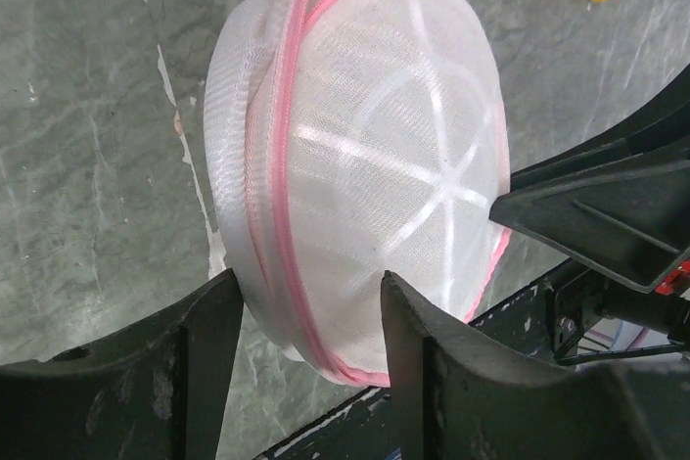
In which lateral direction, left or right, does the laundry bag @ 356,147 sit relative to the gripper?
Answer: Right.
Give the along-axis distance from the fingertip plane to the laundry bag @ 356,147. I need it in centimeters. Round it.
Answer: About 3 cm.
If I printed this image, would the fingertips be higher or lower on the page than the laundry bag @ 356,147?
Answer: Lower.
